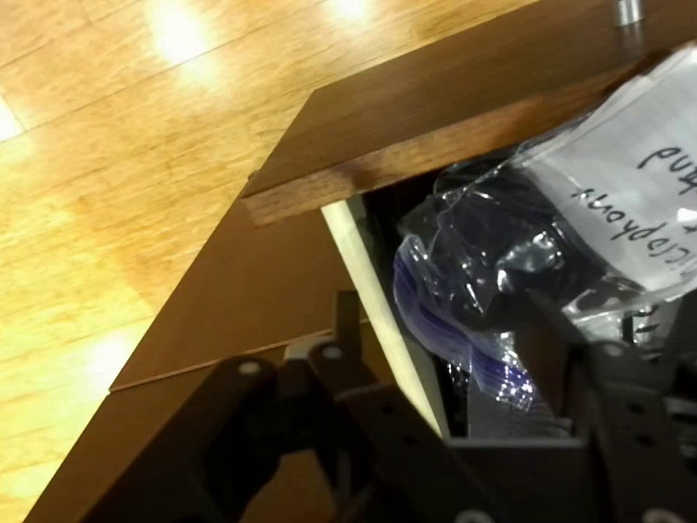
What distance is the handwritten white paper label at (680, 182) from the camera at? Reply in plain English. The distance between the lens and the handwritten white paper label at (680, 182) is 20.1 centimeters.
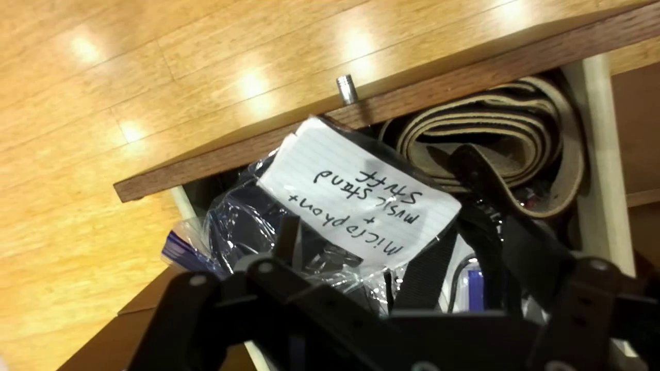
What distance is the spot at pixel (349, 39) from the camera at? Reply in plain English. The distance between the lens and the spot at pixel (349, 39) is 117.2 centimeters.
